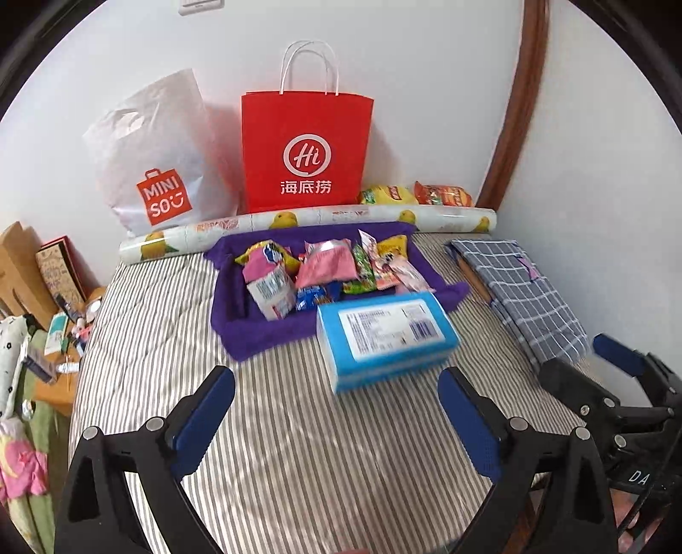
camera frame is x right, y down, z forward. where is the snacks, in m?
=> (-0.010, -0.030, 0.355)
